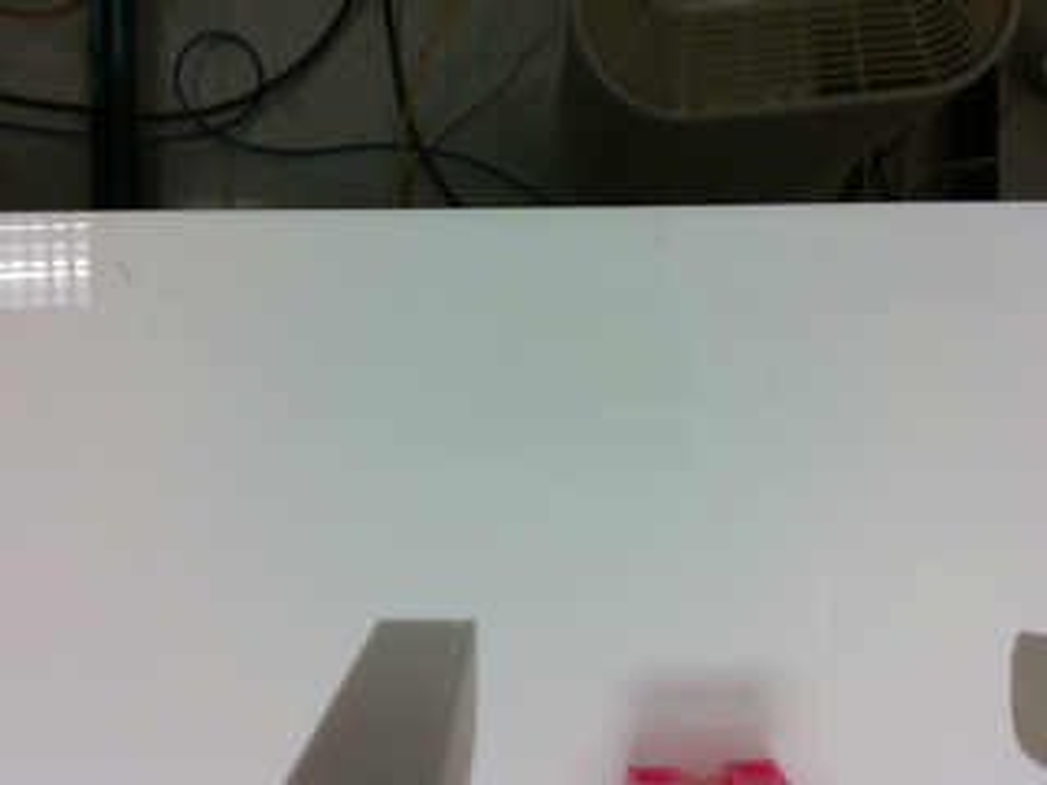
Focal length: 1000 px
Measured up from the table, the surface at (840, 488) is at 0.000 meters.
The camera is 0.394 meters above the table.
